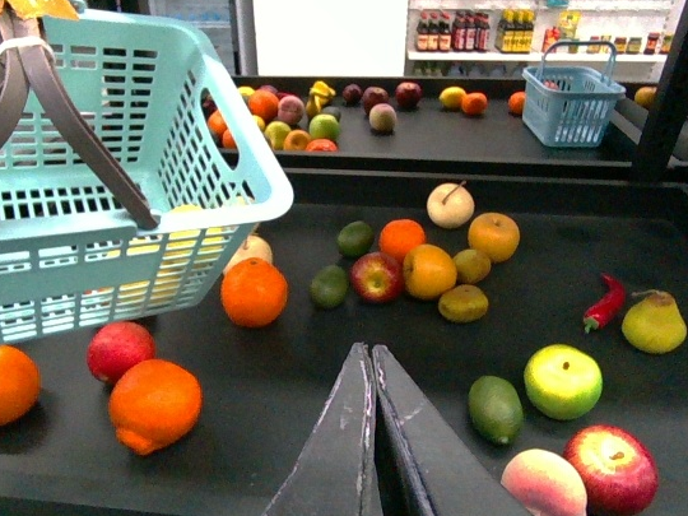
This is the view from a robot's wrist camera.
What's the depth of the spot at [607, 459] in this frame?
19.2 inches
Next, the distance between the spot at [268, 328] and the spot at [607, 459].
17.4 inches
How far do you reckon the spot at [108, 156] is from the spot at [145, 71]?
11.8 inches
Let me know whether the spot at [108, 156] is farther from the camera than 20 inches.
No
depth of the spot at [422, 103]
70.6 inches
